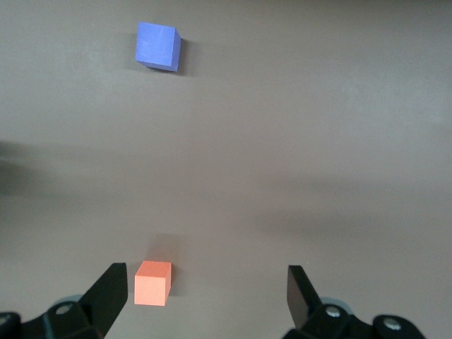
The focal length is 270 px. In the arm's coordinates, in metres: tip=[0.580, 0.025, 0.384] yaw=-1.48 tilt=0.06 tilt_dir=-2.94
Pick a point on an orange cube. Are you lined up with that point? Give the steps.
Orange cube: pixel (152, 284)
Spot straight below the gripper: (219, 166)
Error right in the image ≈ -0.132 m
Error up in the image ≈ -0.225 m
Image right, in the arm's axes = (cos(yaw), sin(yaw)) = (cos(-1.48), sin(-1.48)) = (0.091, -0.996)
Image up, in the arm's axes = (-sin(yaw), cos(yaw)) = (0.996, 0.091)
Move = error right × image right + error up × image up = -0.132 × (0.091, -0.996) + (-0.225) × (0.996, 0.091) = (-0.236, 0.111) m
Target = tip + move = (0.580, 0.025) + (-0.236, 0.111) = (0.344, 0.136) m
Distance to move = √((-0.236)² + 0.111²) = 0.261 m
Lined up (within 0.02 m)? 0.261 ≥ 0.02, so no
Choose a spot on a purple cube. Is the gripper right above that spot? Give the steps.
Purple cube: pixel (157, 46)
Spot straight below the gripper: (219, 166)
Error right in the image ≈ -0.097 m
Error up in the image ≈ 0.210 m
Image right, in the arm's axes = (cos(yaw), sin(yaw)) = (cos(-1.48), sin(-1.48)) = (0.091, -0.996)
Image up, in the arm's axes = (-sin(yaw), cos(yaw)) = (0.996, 0.091)
Move = error right × image right + error up × image up = -0.097 × (0.091, -0.996) + 0.210 × (0.996, 0.091) = (0.200, 0.116) m
Target = tip + move = (0.580, 0.025) + (0.200, 0.116) = (0.780, 0.141) m
Distance to move = √(0.200² + 0.116²) = 0.231 m
Lined up (within 0.02 m)? 0.231 ≥ 0.02, so no
